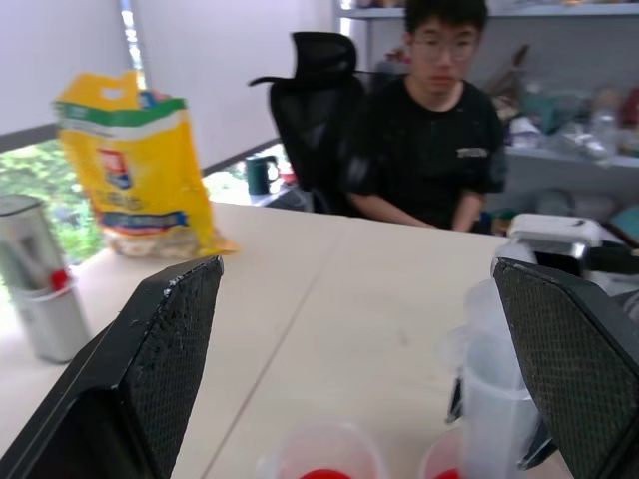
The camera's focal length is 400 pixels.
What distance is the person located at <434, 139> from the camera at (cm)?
102 centimetres
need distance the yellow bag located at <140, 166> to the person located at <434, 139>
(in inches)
29 inches
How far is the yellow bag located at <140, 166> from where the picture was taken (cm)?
55 centimetres
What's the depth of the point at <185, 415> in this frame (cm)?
8 centimetres
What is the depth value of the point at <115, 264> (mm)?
634 millimetres
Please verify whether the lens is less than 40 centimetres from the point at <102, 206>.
No
